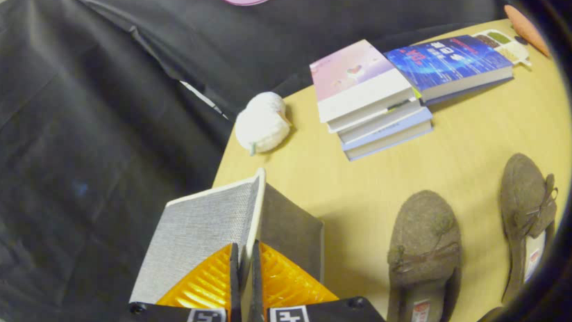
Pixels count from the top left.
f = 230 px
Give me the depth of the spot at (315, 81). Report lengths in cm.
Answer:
45.3
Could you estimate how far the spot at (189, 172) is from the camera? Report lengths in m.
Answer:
0.718
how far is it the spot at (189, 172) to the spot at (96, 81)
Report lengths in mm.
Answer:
473
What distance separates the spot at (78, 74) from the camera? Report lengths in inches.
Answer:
16.2
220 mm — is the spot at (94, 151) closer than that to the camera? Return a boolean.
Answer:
False
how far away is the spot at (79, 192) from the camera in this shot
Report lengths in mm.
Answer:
413
